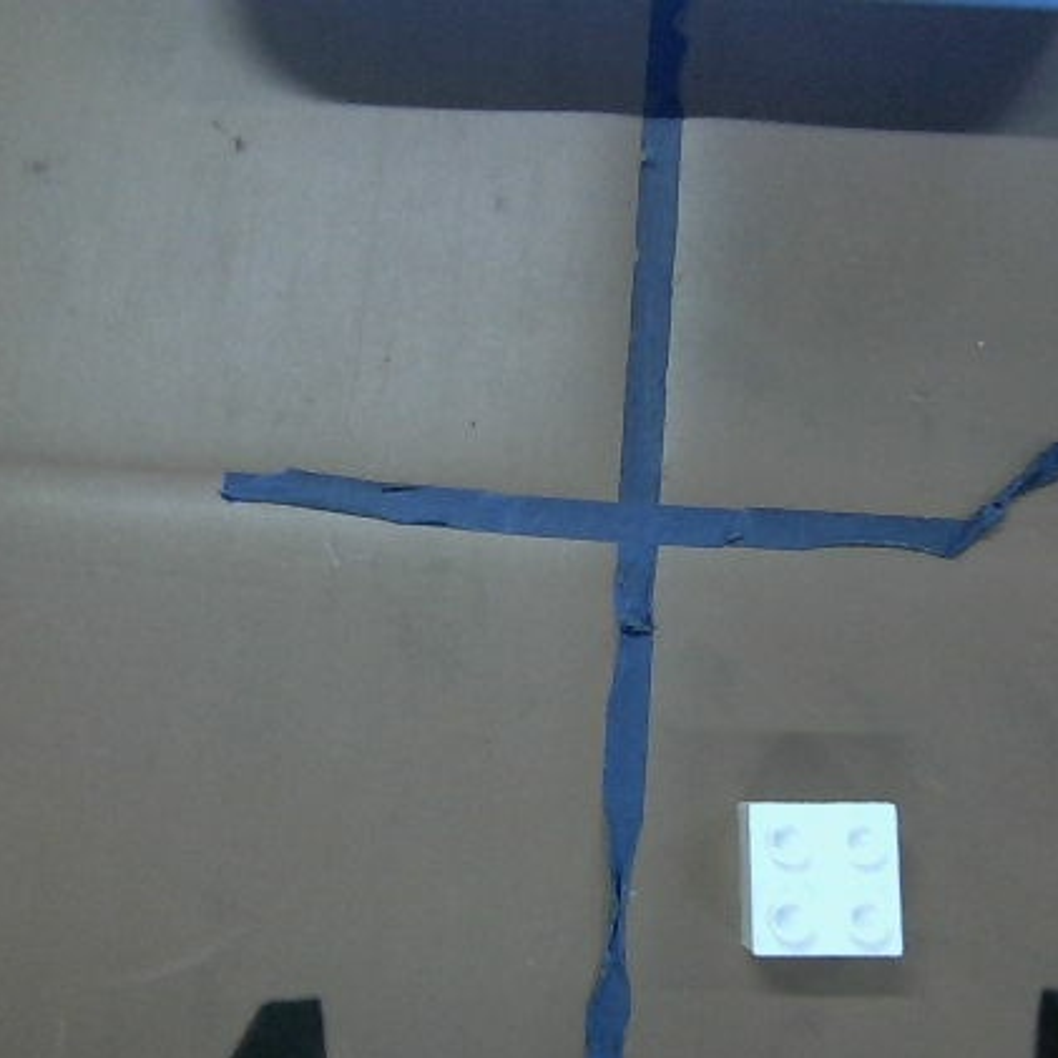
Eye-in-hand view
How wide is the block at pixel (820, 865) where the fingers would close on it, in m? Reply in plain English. The real-world width of the block at pixel (820, 865) is close to 0.033 meters.
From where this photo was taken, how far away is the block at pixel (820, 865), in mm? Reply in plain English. The estimated depth of the block at pixel (820, 865) from the camera is 251 millimeters.
